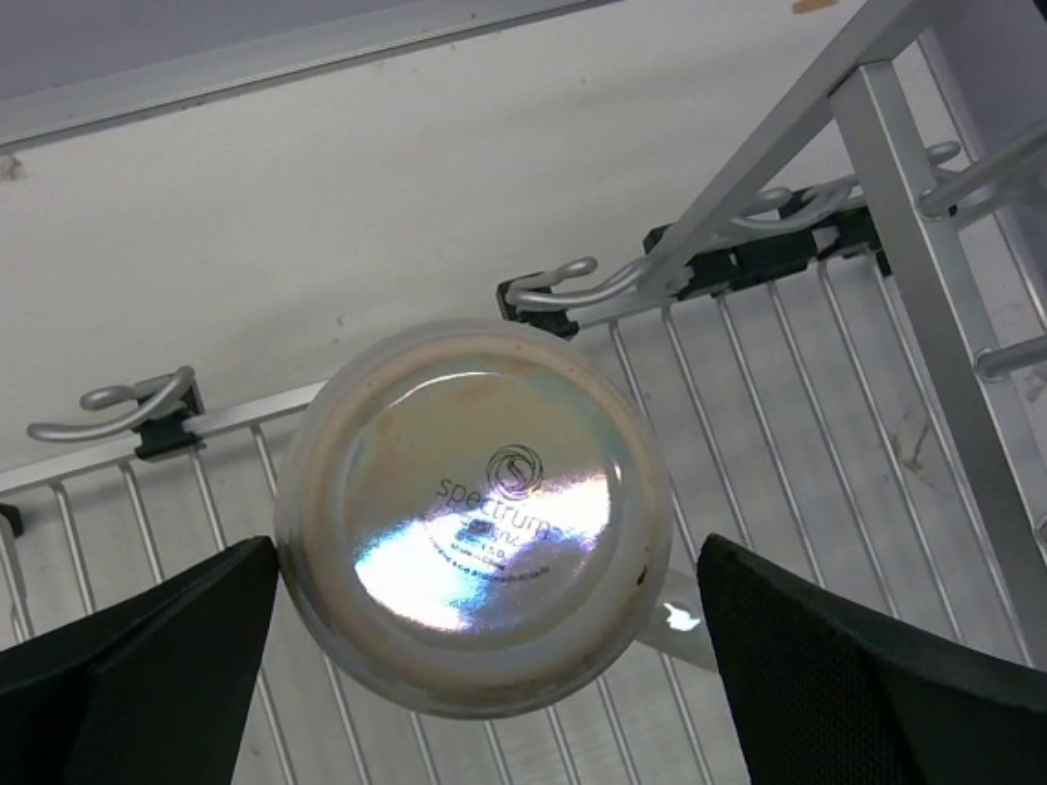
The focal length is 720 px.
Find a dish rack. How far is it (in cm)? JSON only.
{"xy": [815, 365], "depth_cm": 34.3}
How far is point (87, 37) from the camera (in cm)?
31.1
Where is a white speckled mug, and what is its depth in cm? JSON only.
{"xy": [472, 508], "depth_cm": 15.2}
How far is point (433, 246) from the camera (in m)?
0.329
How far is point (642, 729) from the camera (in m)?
0.309
